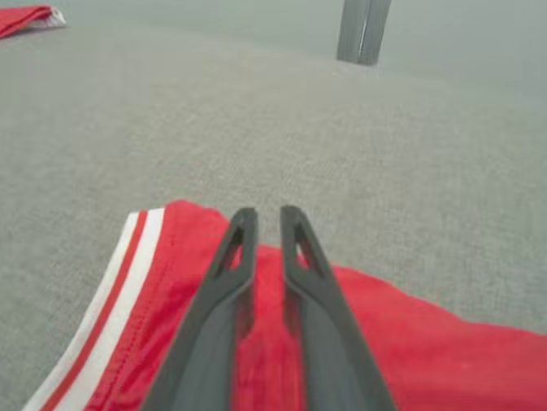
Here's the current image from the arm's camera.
- How far do you reckon point 26,74 is from point 97,72 (centimeters)? Just the number.
= 6.0
- What's nearer the camera in this picture, point 97,72 or point 99,180?
= point 99,180
- I'd like the distance from the camera to point 26,74. Answer in centimeters. Just the number.
= 32.6
